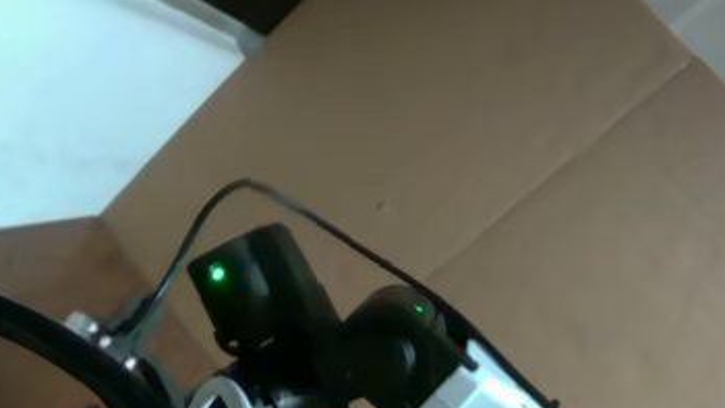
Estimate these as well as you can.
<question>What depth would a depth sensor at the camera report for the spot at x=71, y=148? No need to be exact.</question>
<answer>799 millimetres from the camera.</answer>
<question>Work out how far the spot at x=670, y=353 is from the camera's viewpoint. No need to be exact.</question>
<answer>Approximately 915 millimetres.</answer>
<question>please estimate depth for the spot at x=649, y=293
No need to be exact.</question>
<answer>Roughly 916 millimetres.</answer>
